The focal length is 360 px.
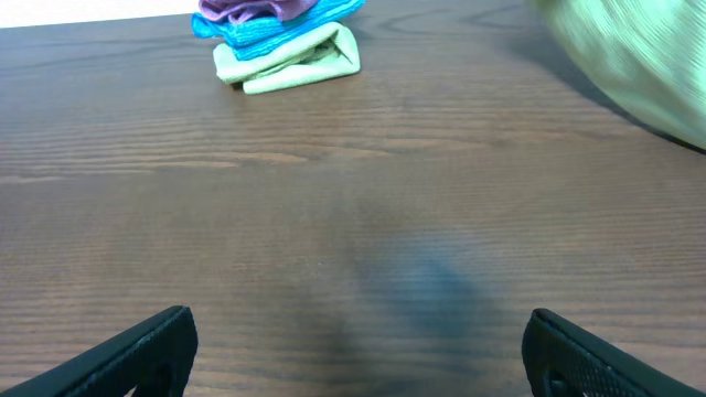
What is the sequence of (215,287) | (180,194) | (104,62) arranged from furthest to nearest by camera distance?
(104,62) > (180,194) > (215,287)

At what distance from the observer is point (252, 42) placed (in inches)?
13.99

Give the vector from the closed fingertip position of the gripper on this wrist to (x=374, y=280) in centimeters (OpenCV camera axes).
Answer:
(1.4, 2.0, 14.2)

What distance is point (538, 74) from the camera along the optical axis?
381 millimetres

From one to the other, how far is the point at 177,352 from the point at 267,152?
25.6 cm

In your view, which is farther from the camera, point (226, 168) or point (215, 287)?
point (226, 168)

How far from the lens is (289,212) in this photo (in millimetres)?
280

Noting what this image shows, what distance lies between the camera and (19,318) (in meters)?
0.237

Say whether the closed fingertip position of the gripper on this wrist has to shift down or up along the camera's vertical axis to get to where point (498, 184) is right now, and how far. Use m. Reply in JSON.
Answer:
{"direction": "up", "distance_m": 0.045}

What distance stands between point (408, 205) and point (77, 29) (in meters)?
0.599

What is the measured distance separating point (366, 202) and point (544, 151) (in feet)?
0.527

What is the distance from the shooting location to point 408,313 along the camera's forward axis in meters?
0.222

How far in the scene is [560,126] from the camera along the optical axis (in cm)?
32.5

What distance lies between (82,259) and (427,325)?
0.832 feet

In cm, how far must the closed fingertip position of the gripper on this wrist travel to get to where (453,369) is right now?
13.3

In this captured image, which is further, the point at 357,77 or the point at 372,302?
the point at 357,77

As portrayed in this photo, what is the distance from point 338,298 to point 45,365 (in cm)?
18.1

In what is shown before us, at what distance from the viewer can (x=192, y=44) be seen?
48.0 cm

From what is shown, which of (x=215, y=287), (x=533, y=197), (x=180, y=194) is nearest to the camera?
(x=215, y=287)

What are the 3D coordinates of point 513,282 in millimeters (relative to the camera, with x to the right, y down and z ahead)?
(102, 54, 230)

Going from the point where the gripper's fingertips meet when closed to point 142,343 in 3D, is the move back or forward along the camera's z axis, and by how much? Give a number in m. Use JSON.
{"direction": "back", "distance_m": 0.022}

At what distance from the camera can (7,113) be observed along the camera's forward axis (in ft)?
1.318

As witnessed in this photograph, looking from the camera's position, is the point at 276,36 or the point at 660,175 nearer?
the point at 660,175

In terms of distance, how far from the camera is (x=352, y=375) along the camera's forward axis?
0.201 m

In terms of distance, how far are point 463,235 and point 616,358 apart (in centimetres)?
19.2

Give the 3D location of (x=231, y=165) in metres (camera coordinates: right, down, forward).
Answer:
(-0.111, -0.030, 0.319)

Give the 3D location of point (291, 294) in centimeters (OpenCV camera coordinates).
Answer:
(-4.2, 6.3, 23.5)
